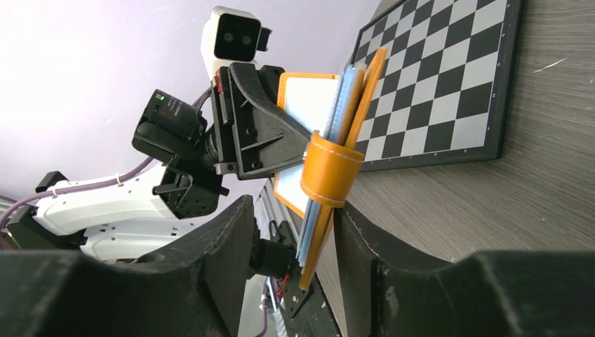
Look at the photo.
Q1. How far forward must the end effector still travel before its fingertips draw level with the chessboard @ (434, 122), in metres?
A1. About 0.183 m along the axis.

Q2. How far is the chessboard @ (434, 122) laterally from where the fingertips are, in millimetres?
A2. Estimate: 159 mm to the right.

